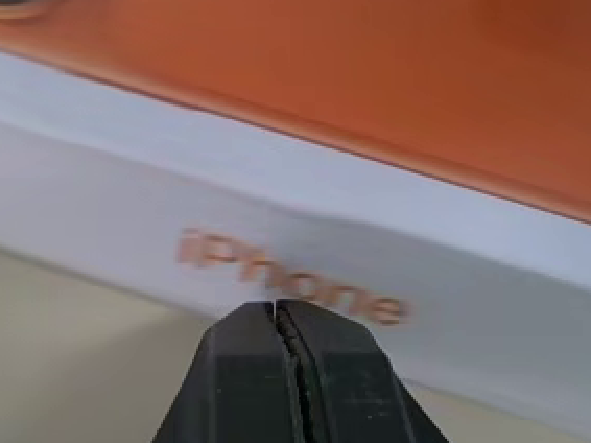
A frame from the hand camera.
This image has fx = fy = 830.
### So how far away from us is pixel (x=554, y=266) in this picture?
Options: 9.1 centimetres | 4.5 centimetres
9.1 centimetres

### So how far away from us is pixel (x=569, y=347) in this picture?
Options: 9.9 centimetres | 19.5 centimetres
9.9 centimetres

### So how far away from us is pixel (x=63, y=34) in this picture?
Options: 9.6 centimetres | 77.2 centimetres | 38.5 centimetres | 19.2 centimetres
9.6 centimetres

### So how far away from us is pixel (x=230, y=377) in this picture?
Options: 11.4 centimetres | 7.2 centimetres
7.2 centimetres

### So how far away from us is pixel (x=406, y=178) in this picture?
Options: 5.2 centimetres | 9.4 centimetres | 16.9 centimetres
9.4 centimetres

